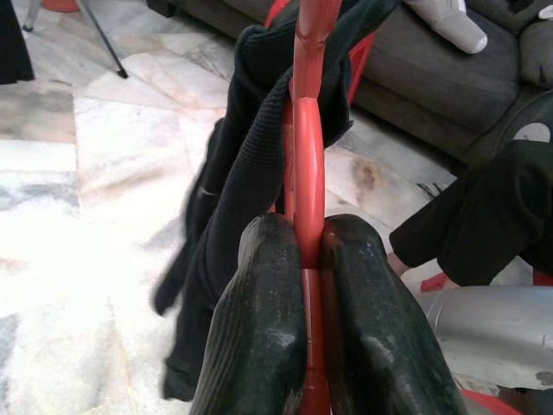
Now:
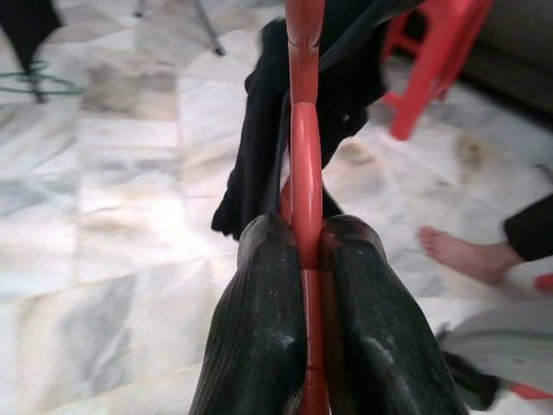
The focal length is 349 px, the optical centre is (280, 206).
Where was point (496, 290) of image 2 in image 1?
hidden
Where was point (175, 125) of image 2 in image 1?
[71, 148]
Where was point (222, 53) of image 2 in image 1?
[125, 75]
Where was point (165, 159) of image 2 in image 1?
[59, 184]
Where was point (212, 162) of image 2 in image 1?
[113, 187]
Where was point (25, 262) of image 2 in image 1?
out of view
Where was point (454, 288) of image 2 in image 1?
hidden
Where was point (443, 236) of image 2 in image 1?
hidden
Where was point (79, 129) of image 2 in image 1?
out of view
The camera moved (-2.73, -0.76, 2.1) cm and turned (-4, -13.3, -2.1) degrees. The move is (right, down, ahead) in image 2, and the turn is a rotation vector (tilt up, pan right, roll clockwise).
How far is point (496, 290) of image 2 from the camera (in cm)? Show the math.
Match in image 1: hidden, so can't triangulate
Estimated depth ~ 88.3 cm
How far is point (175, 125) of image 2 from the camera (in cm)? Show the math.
Match in image 1: (71, 148)
Lens distortion: small
With the camera's turn undone = (71, 148) rotated by (4, 13.3, 2.1) degrees = (170, 124)
Parallax in x = 170 - 175 = -5 px, too small to triangulate
Estimated depth ~ 99.7 cm
